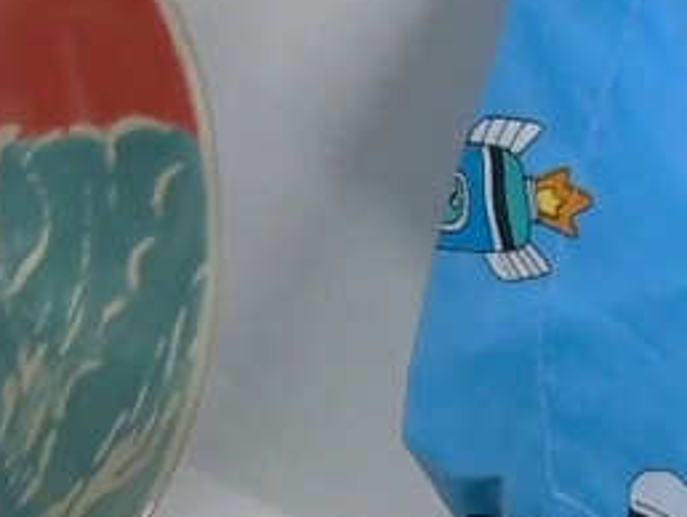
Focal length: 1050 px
The distance between the lens and the spot at pixel (355, 307) is 0.217 metres.
Measured from the camera, the spot at pixel (379, 22) is 0.209 metres away.
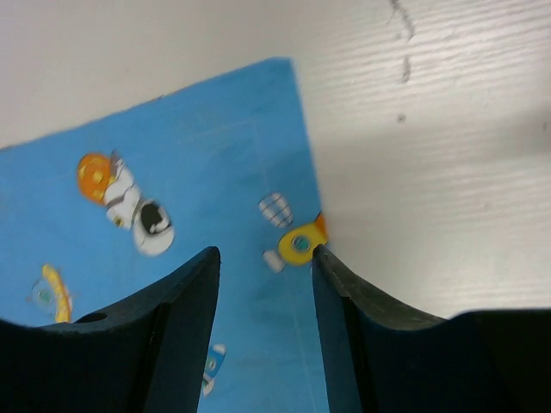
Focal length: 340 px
The distance between the lens and the spot at pixel (507, 53) is 0.147 metres.
Measured from the camera, the spot at pixel (345, 274) is 0.108 metres away.
